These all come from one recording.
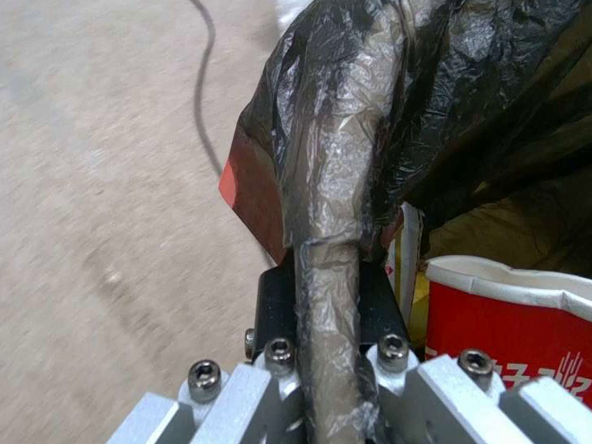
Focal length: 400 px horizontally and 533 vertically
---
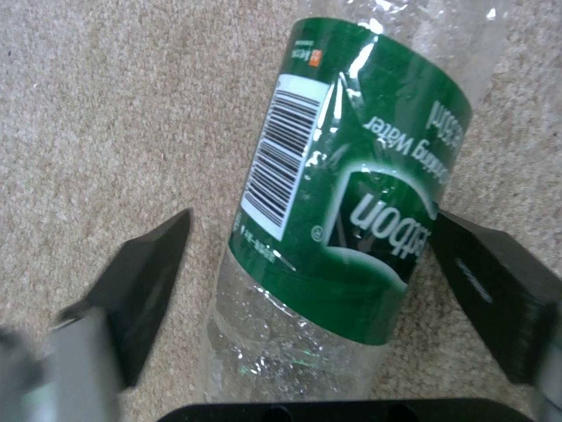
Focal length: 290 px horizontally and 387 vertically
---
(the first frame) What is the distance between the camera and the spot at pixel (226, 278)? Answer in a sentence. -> In camera coordinates, the spot at pixel (226, 278) has a depth of 62.7 centimetres.
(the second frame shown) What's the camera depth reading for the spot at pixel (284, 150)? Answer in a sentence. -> The camera is separated from the spot at pixel (284, 150) by 7.5 centimetres.
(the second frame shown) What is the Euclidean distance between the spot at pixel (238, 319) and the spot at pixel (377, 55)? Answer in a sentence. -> The vector from the spot at pixel (238, 319) to the spot at pixel (377, 55) has a length of 6.3 centimetres.
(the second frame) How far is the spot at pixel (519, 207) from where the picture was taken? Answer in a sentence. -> The spot at pixel (519, 207) has a depth from the camera of 11.5 centimetres.
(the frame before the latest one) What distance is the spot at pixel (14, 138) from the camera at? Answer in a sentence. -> From where the picture was taken, the spot at pixel (14, 138) is about 82.4 centimetres away.
